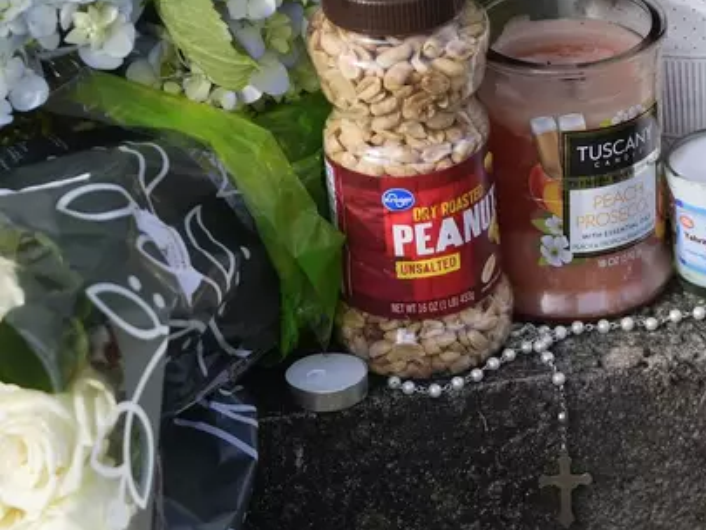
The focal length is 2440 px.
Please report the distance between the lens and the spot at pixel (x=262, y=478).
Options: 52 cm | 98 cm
98 cm
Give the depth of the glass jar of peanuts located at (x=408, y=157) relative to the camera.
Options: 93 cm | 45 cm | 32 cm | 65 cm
93 cm
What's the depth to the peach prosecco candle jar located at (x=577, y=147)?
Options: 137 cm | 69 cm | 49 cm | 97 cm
97 cm
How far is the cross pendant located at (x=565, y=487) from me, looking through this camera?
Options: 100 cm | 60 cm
100 cm
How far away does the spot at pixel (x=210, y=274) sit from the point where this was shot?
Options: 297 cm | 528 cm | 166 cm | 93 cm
93 cm
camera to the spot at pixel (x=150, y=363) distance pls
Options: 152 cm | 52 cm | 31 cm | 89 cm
89 cm
